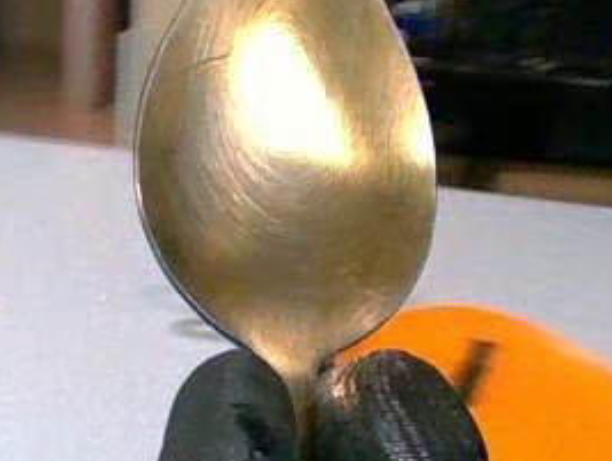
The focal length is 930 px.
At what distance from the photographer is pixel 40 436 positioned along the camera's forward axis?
1.417 ft

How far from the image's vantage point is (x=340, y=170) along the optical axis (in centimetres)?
11.7

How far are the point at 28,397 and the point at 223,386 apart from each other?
413 mm

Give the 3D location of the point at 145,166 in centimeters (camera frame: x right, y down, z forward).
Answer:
(-2.0, -0.8, 11.3)

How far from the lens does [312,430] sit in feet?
0.296

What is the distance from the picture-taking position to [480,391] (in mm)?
519

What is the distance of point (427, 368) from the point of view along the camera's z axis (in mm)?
92

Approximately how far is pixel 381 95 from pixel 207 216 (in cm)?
2.8

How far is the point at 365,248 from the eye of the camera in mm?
116

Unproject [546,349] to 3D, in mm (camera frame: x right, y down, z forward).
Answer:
(142, 71, 562)

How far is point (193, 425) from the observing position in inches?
3.00

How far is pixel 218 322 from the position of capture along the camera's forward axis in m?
0.110

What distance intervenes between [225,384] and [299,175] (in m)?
0.040

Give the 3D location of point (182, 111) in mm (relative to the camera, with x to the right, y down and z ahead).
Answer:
(-15, -15, 115)

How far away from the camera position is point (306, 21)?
122 mm
